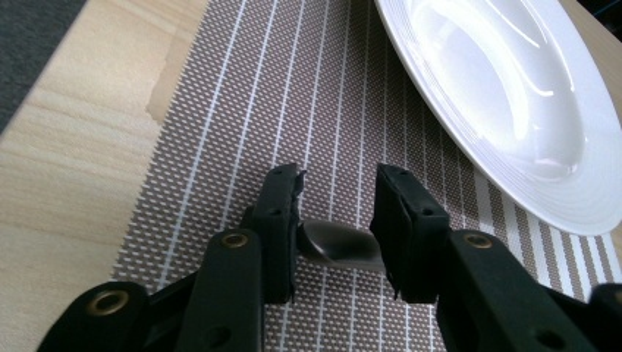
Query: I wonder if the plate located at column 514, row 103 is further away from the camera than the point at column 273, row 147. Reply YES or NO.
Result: YES
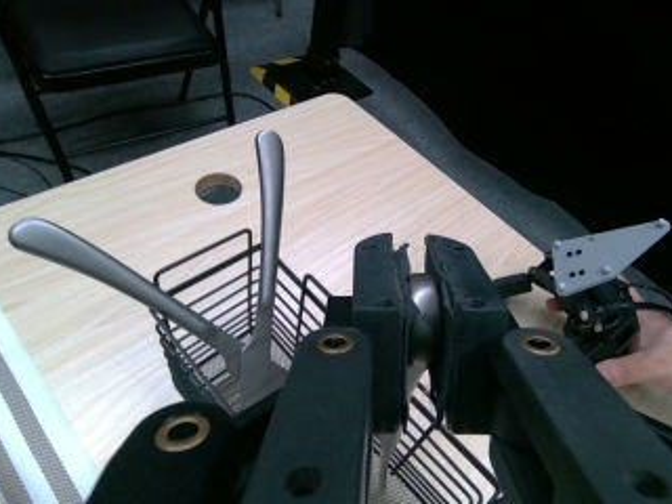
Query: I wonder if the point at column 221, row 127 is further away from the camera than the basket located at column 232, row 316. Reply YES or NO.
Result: YES
